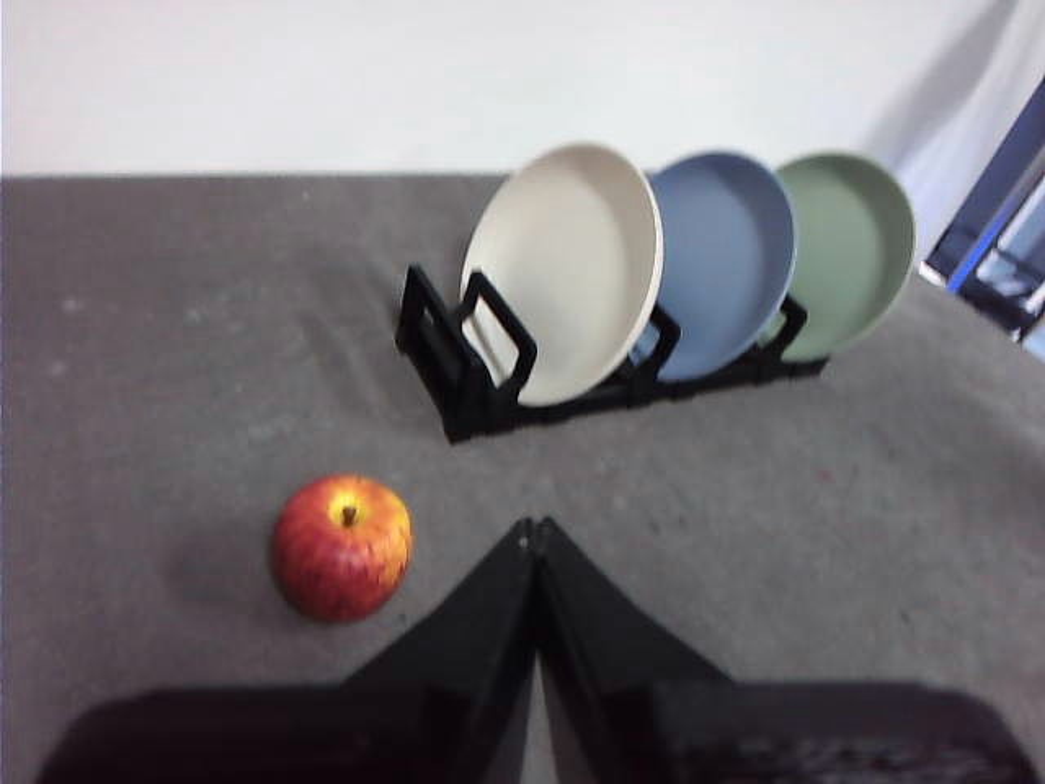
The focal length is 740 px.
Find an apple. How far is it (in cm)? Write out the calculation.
Location: (343, 543)
Edges: (342, 476), (342, 619)
Size in the image = 619 - 476 = 143 px
Real size ~ 7.6 cm
Depth = focal length * real size / size in the image = 740 * 7.6 / 143 = 39.3 cm
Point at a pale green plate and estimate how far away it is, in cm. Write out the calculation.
Location: (854, 216)
Edges: (845, 153), (850, 343)
Size in the image = sqrt((850 - 845)**2 + (343 - 153)**2) = 190 px
Real size ~ 17.5 cm
Depth = focal length * real size / size in the image = 740 * 17.5 / 190 = 68.2 cm
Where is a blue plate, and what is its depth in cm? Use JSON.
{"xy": [727, 216], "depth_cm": 62.1}
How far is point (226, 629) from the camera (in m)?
0.396
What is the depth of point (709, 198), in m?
0.637
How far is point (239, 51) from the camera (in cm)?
67.4
